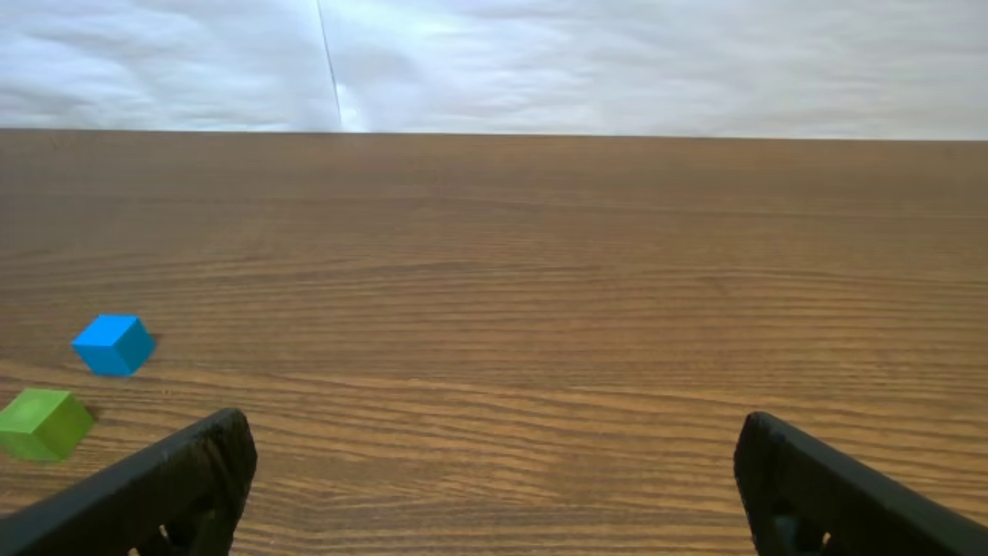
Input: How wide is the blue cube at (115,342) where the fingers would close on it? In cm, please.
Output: 4.0 centimeters
